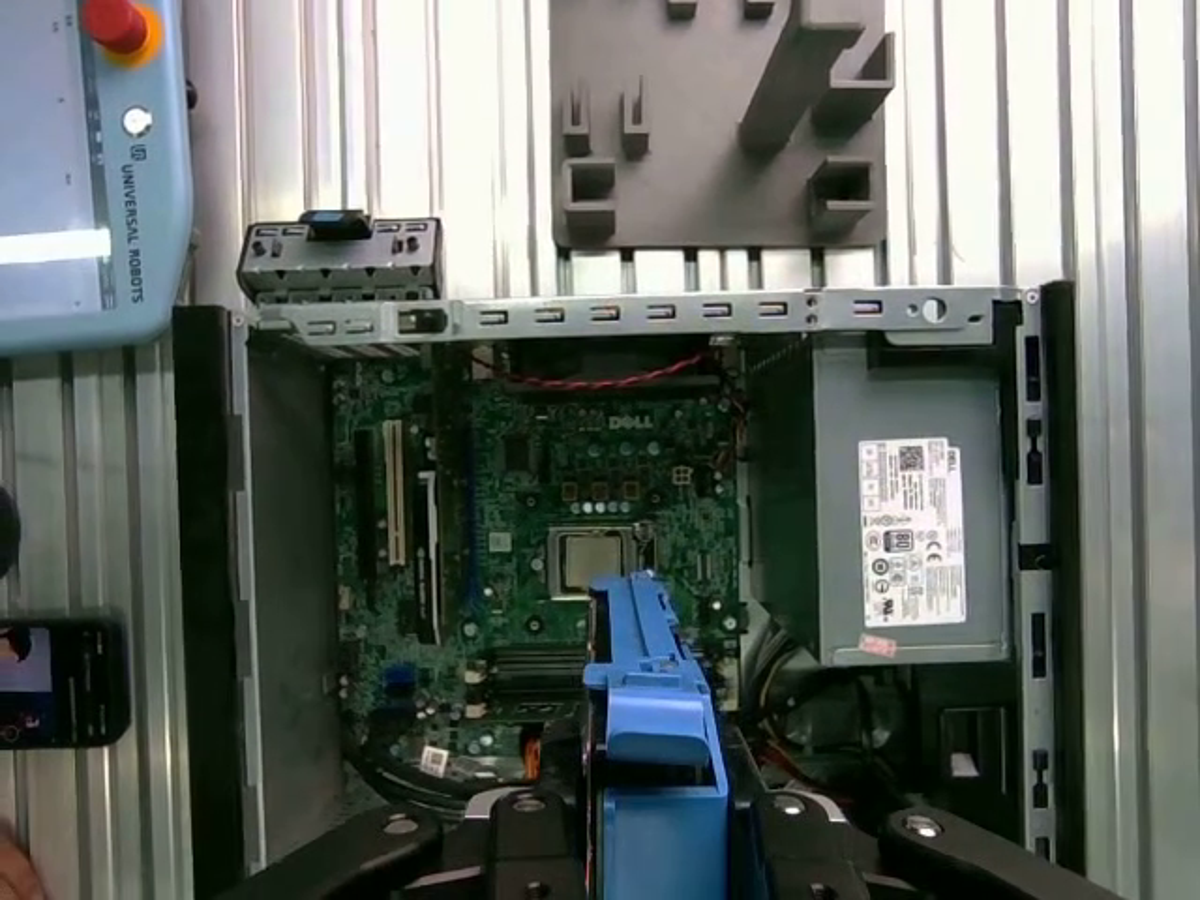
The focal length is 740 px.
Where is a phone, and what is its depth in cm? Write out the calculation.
Location: (59, 685)
Edges: (65, 615), (65, 747)
Span in pixels = 747 - 615 = 132 px
Physical span ~ 8.1 cm
Depth = focal length * physical span / span in pixels = 740 * 8.1 / 132 = 45.4 cm
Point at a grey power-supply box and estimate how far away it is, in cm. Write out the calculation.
Location: (908, 524)
Edges: (893, 345), (906, 663)
Span in pixels = sqrt((906 - 893)**2 + (663 - 345)**2) = 318 px
Physical span ~ 13.2 cm
Depth = focal length * physical span / span in pixels = 740 * 13.2 / 318 = 30.7 cm
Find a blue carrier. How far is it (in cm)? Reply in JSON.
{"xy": [649, 704], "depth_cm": 12.9}
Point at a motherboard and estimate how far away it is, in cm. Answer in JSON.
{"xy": [580, 505], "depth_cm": 44.4}
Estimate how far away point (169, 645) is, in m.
0.465
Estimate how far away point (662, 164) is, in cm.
45.4
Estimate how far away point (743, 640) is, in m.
0.455
